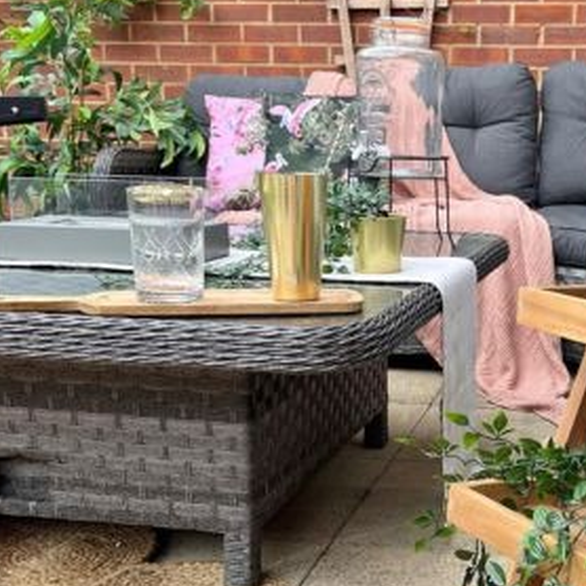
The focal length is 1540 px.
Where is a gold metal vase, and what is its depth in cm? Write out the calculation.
Pixel: (294, 232)
Edges: (291, 173), (298, 300)
Size in the image = √((298 − 291)² + (300 − 173)²) = 127 px
Physical size ≈ 20.1 cm
Distance from the camera = focal length × physical size ÷ size in the image = 1540 × 20.1 ÷ 127 = 243.7 cm
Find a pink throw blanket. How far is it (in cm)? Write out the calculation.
Pixel: (496, 296)
Edges: (340, 76), (559, 414)
Size in the image = √((559 − 340)² + (414 − 76)²) = 403 px
Physical size ≈ 98.3 cm
Distance from the camera = focal length × physical size ÷ size in the image = 1540 × 98.3 ÷ 403 = 375.6 cm
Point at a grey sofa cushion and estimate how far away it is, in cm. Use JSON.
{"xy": [582, 133], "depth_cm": 425.3}
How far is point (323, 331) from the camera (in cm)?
234.2
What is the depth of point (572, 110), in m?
4.283
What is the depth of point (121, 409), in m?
2.577
